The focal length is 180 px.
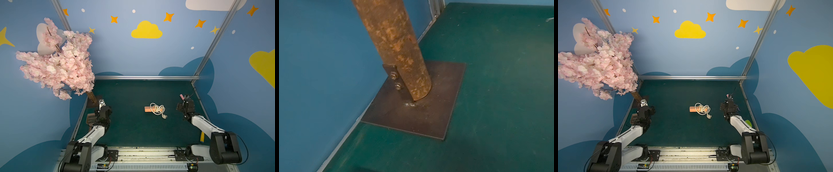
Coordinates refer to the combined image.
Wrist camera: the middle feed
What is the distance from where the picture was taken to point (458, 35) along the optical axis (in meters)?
0.346

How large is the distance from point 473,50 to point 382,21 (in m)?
0.183

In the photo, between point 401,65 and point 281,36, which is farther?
point 281,36

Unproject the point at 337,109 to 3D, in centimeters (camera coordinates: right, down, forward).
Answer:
(-13.3, 3.7, 34.3)

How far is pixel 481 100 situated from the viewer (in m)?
0.246

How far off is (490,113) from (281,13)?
30.5 cm

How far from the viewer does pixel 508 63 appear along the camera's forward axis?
0.267 meters

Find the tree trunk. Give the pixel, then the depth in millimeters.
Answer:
(388, 19), 194 millimeters

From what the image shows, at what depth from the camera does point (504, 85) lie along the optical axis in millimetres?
246

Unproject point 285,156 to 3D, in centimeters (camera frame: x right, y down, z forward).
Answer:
(-18.6, 9.6, 30.6)

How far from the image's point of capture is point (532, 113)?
21.0 cm

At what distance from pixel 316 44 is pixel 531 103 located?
333mm

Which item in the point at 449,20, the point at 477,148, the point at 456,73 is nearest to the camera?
the point at 477,148

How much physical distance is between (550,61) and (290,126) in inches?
16.22

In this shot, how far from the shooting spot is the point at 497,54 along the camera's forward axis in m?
0.286

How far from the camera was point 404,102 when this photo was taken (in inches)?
11.26

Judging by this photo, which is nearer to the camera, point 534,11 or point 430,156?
point 430,156

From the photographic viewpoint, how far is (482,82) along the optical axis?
262 mm
